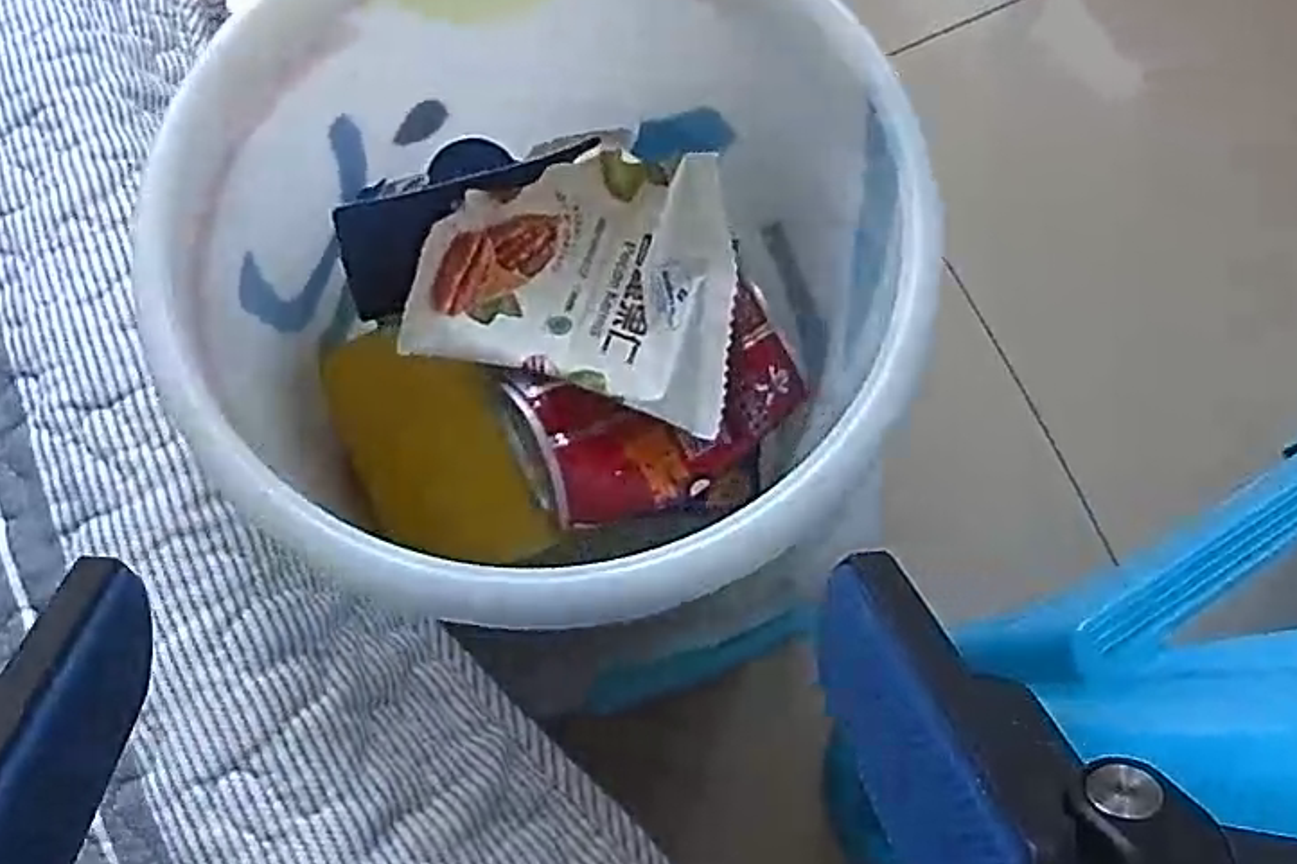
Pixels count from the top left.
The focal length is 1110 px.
**Question:** Claim one: the white bin at (x=514, y=13) is longer than the nut packet at (x=593, y=273). Claim two: the white bin at (x=514, y=13) is shorter than the nut packet at (x=593, y=273). Which one can be accepted, claim two or claim one?
**Answer:** Claim one.

**Question:** If you need the longer item, which of the nut packet at (x=593, y=273) or the white bin at (x=514, y=13) should you not choose?
**Answer:** The nut packet.

